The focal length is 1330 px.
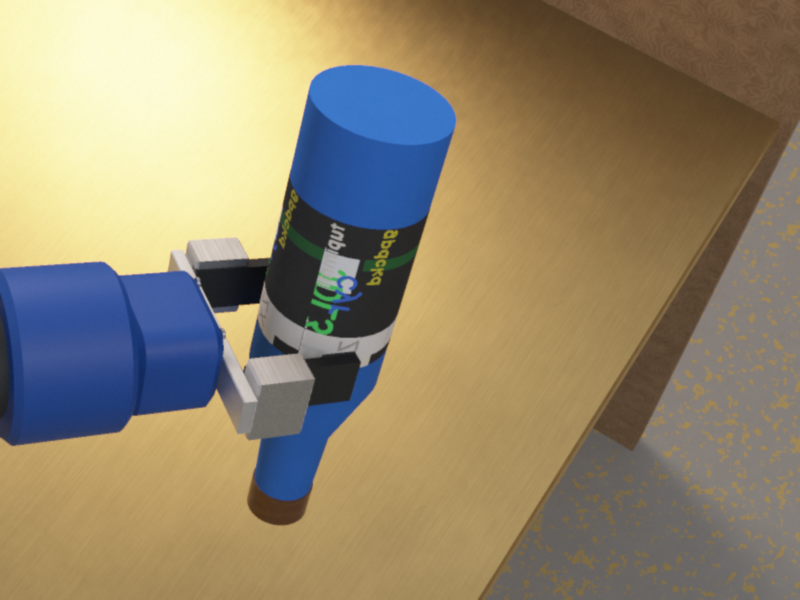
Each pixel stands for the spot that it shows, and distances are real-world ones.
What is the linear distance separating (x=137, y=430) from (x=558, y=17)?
45.9 cm

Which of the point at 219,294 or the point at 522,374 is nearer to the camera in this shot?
the point at 219,294

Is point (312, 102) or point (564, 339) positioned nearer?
point (312, 102)

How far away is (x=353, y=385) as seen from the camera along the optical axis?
571mm

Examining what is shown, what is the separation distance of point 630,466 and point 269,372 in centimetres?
114.4

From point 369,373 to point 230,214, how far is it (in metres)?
0.401

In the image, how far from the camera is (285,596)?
2.746ft

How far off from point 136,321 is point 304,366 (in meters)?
0.070

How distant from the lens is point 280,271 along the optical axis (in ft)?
1.829

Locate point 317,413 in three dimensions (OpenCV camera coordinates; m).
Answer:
(-0.037, 0.050, 0.589)

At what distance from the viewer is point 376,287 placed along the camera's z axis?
1.802 feet

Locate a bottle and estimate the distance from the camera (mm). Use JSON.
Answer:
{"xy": [344, 250], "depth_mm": 534}

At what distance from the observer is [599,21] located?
1.033m

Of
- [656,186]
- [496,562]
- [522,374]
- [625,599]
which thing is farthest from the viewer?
[625,599]

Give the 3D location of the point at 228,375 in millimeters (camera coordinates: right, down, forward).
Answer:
(-70, 31, 544)

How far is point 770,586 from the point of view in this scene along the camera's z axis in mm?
1555

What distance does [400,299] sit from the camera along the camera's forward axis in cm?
57.2

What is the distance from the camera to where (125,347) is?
0.517 m
